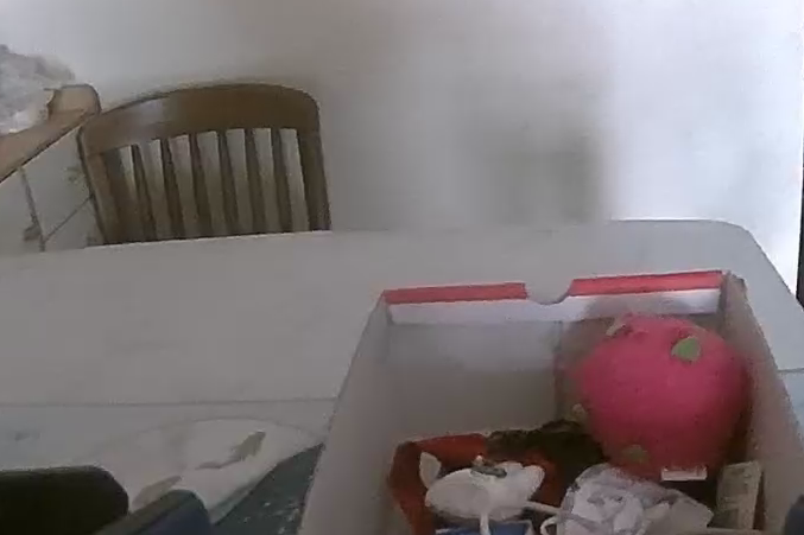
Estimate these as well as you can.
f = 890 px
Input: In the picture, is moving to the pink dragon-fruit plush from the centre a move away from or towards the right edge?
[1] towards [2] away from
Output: [1]
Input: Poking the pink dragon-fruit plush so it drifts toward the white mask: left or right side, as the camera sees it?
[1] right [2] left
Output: [1]
